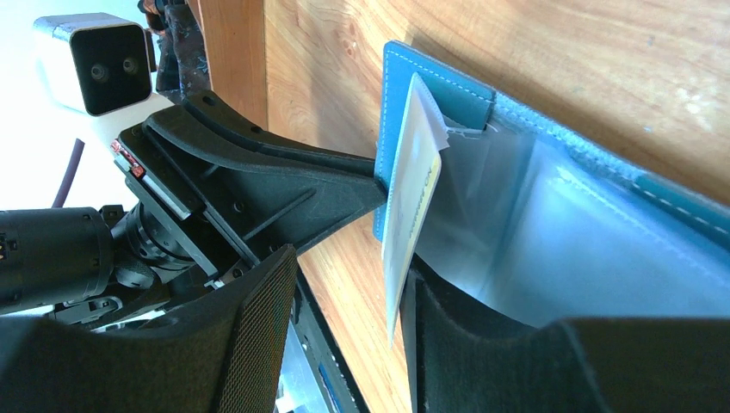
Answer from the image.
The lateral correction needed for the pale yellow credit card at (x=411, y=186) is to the right.
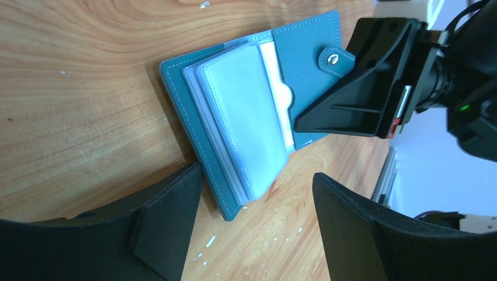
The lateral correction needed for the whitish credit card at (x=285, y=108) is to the right.
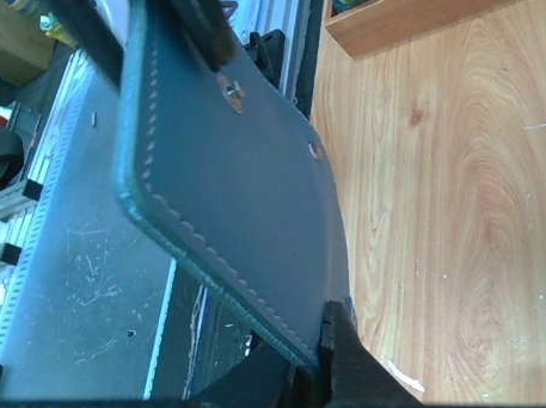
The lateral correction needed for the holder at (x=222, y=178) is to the left.
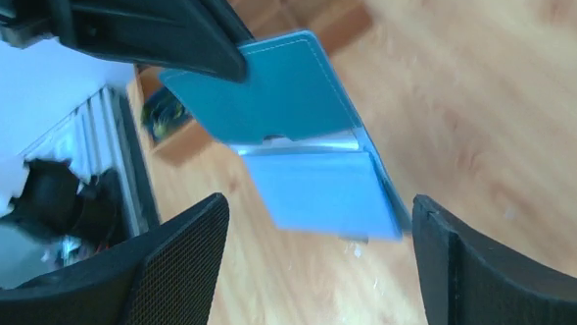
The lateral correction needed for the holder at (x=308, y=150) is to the left.
